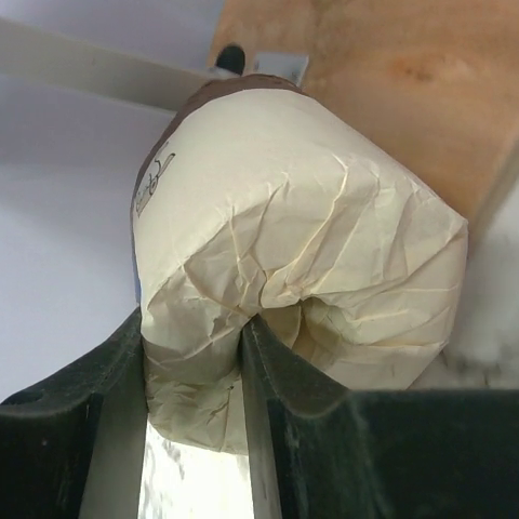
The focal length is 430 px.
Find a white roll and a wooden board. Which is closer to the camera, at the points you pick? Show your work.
White roll: at (273, 213), depth ≈ 11.0 cm
Wooden board: at (450, 81), depth ≈ 18.2 cm
Compare the depths: 11.0 < 18.2
Closer: white roll
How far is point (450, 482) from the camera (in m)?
0.03
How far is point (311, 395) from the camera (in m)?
0.07
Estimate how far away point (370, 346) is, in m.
0.14
